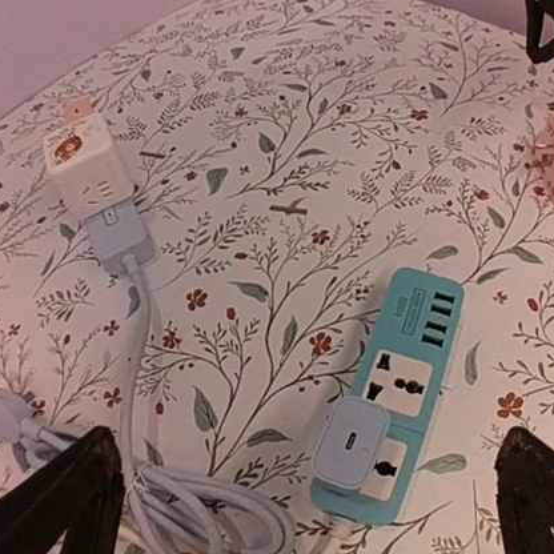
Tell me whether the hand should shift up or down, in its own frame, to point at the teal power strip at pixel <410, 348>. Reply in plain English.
It's down.
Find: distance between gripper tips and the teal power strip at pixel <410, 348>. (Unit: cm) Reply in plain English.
The gap is 17.5cm.
